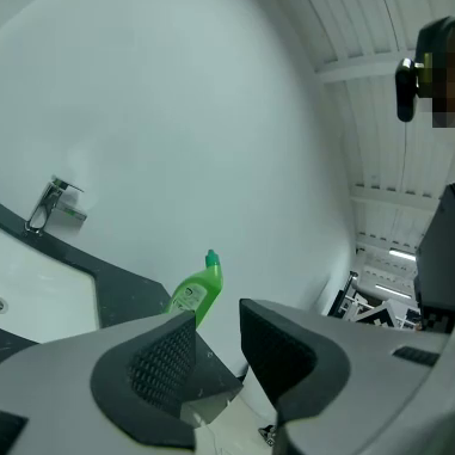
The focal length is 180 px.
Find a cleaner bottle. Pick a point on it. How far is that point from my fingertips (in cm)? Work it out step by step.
Where the fingertips would meet: at (227, 299), depth ≈ 11.0 cm
Cleaner bottle: at (197, 290), depth ≈ 35.7 cm
Forward = object depth − fingertip depth = 35.7 − 11.0 = 24.7 cm
Right of the fingertips ≈ -4.5 cm
Down from the fingertips ≈ 10.2 cm
Distance = √(forward² + right² + down²) = √(24.7² + (-4.5)² + 10.2²) = 27.1 cm
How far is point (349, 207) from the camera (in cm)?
233.3
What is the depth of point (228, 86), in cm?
71.6
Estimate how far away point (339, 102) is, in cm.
138.4
